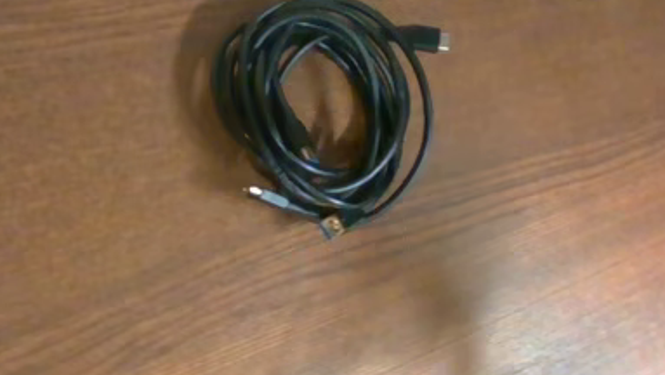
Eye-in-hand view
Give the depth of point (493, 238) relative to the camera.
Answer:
42 centimeters
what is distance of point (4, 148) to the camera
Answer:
28 centimeters
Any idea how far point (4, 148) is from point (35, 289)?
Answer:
7 centimeters
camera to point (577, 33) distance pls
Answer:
49 centimeters
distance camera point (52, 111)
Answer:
29 centimeters
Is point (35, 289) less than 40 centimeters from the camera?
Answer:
yes
